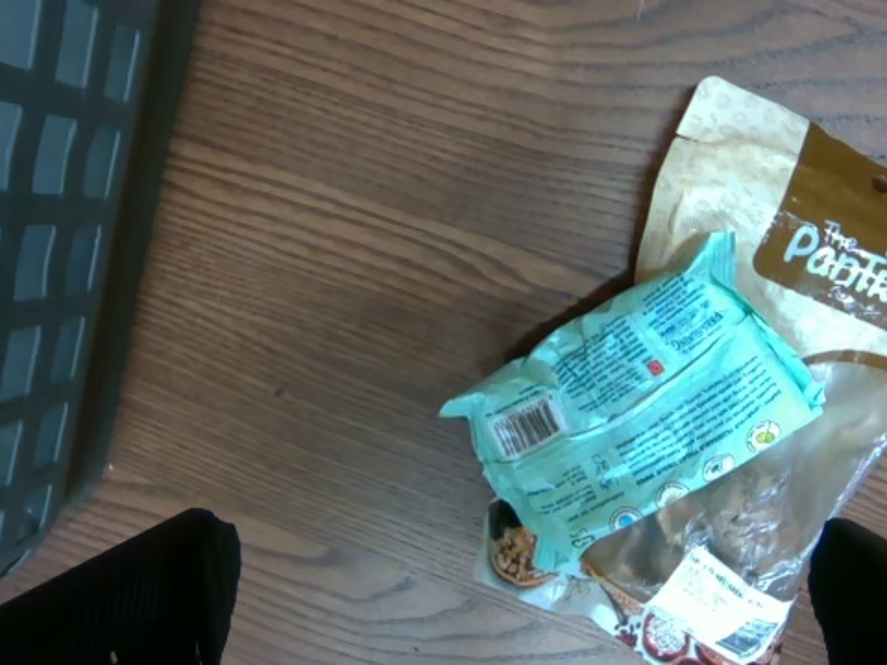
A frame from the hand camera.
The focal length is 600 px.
Please say distance from gripper finger tip until the teal packet. Reply in plain English.
The separation between the fingertips and the teal packet measures 131 millimetres.
